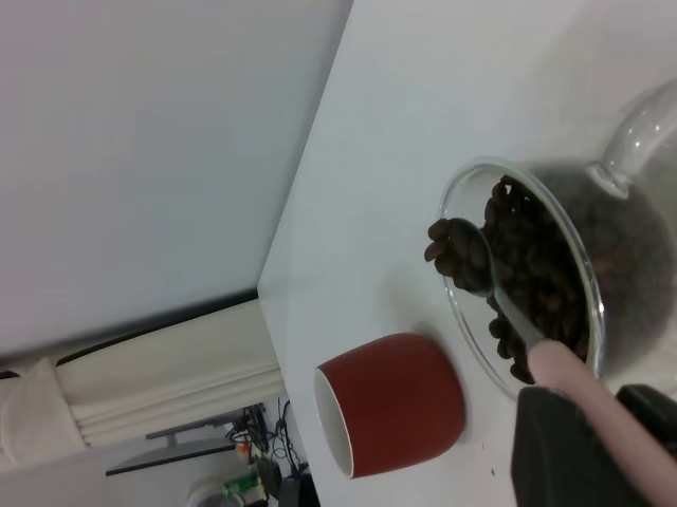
At what distance from the camera does pixel (392, 74) appear (m)? A rough figure will do.
0.43 m
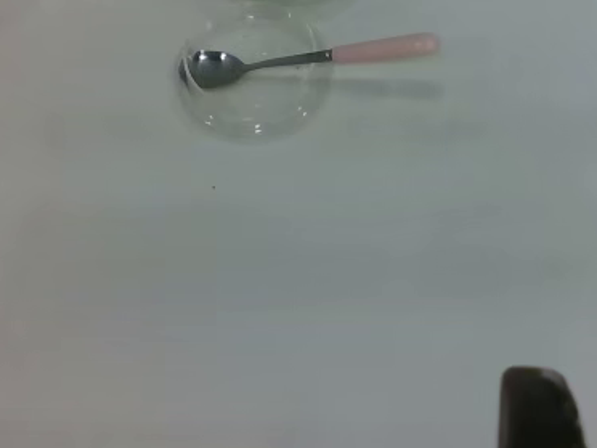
At what distance from the camera does pixel (178, 129) appear (m)? A rough figure will do.
0.54 m
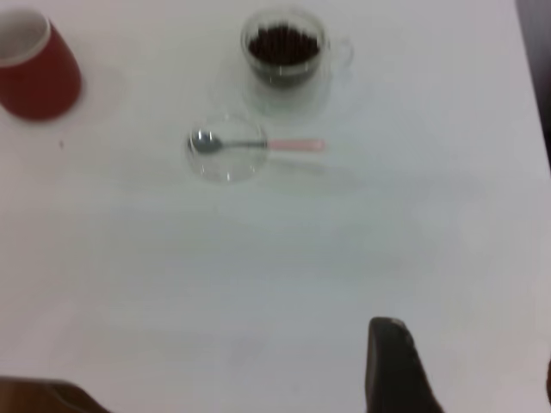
At what distance from the camera does pixel (467, 397) appear (m)? A rough figure will do.
0.43 m
